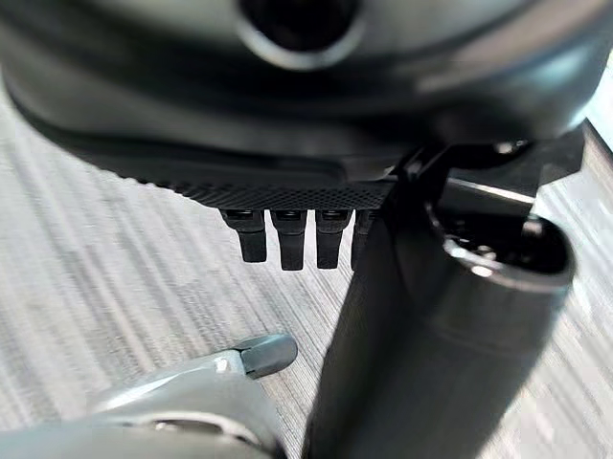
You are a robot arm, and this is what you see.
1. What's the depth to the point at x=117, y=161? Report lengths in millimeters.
Around 68mm.
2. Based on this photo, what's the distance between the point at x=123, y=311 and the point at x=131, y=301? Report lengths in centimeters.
It comes to 2.1cm.
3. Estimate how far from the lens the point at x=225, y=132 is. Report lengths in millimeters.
Depth: 63mm.
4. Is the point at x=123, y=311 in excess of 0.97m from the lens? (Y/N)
N
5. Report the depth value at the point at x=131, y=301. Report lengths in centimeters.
I'd say 55.1cm.
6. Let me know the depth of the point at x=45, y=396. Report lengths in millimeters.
About 492mm.
